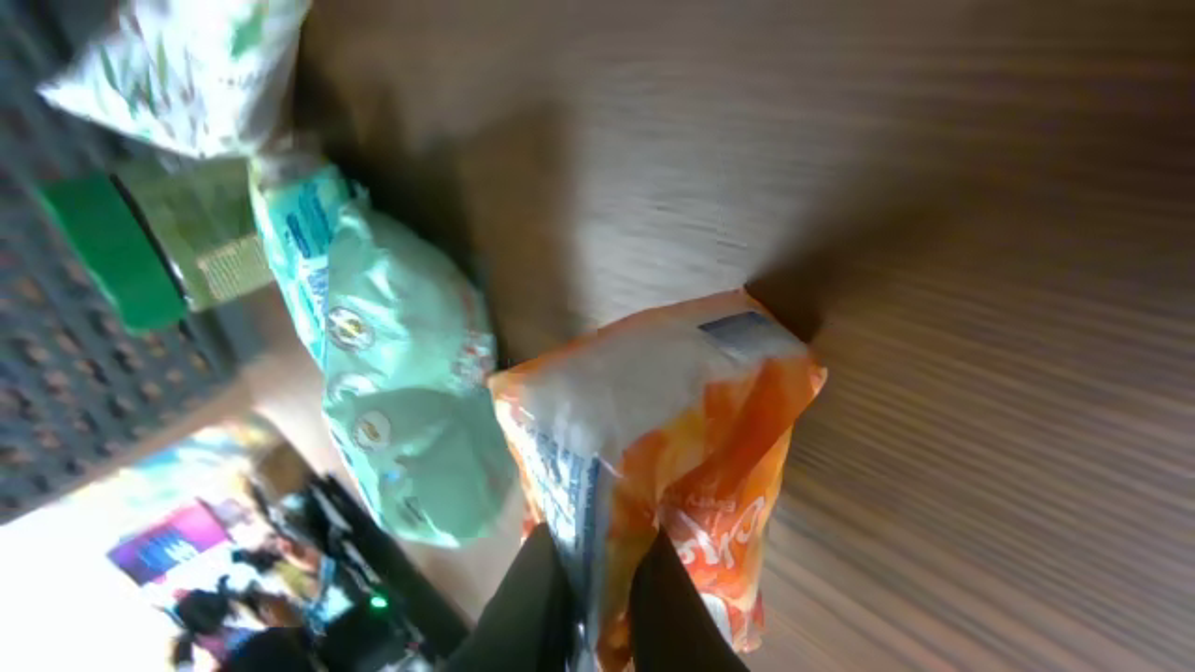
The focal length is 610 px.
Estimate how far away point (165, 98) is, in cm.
18.0
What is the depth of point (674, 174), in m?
0.109
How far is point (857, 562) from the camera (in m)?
0.118
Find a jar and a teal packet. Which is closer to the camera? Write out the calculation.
Jar: pixel (159, 230), depth ≈ 23.3 cm
Teal packet: pixel (383, 301), depth ≈ 15.9 cm
Depths: 15.9 < 23.3
Closer to the camera: teal packet
